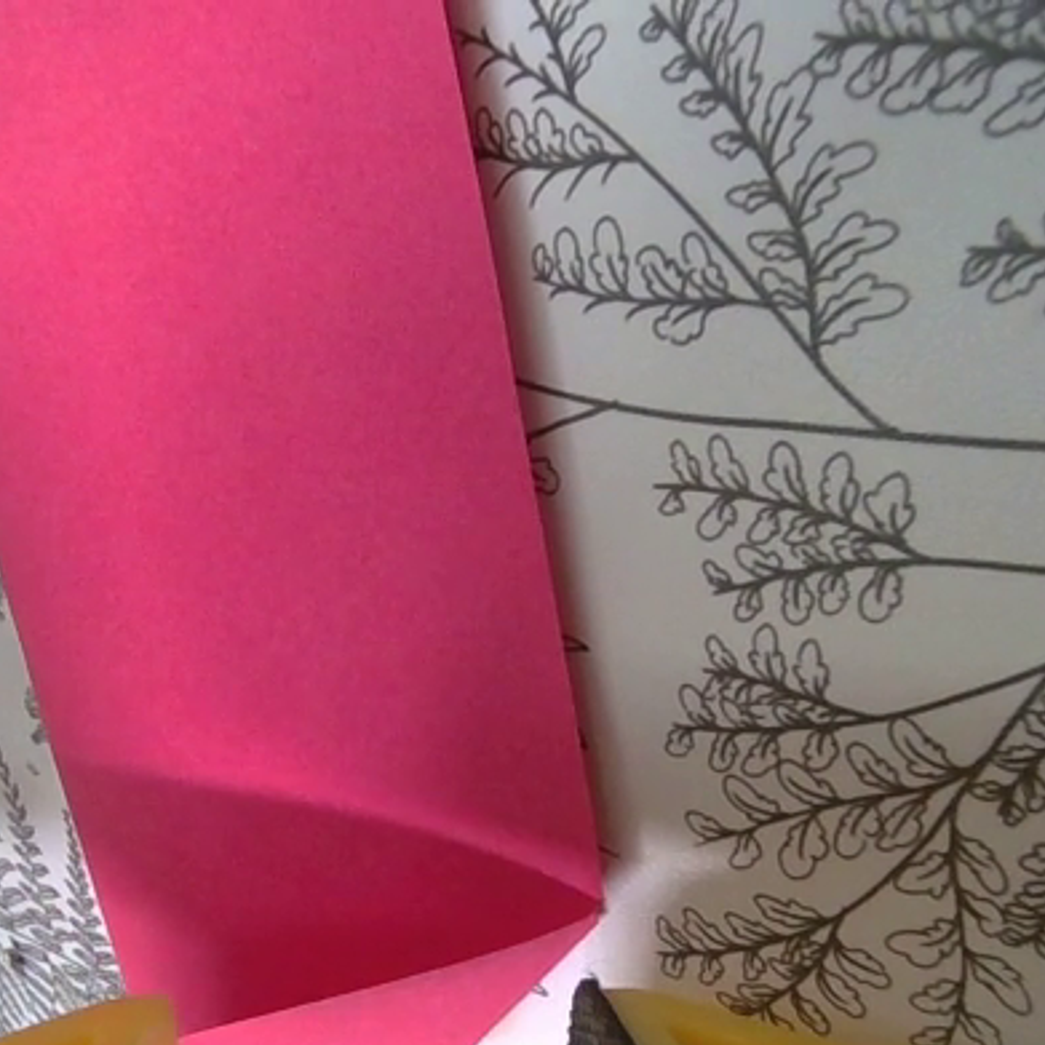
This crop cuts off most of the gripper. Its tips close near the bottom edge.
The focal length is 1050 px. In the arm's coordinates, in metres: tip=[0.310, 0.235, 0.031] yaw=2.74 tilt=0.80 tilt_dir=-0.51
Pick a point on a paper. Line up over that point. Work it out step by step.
Paper: at (308, 669)
Where the gripper would land: (505, 949)
Error right in the image ≈ -0.025 m
Error up in the image ≈ 0.024 m
Image right, in the arm's axes = (cos(yaw), sin(yaw)) = (cos(2.74), sin(2.74)) = (-0.920, 0.391)
Image up, in the arm's axes = (-sin(yaw), cos(yaw)) = (-0.391, -0.920)
Move = error right × image right + error up × image up = -0.025 × (-0.920, 0.391) + 0.024 × (-0.391, -0.920) = (0.014, -0.032) m
New position = tip + move = (0.310, 0.235) + (0.014, -0.032) = (0.324, 0.203) m
Distance to move = √(0.014² + (-0.032)²) = 0.035 m
Lined up before moving (within 0.02 m)? 0.035 ≥ 0.02, so no
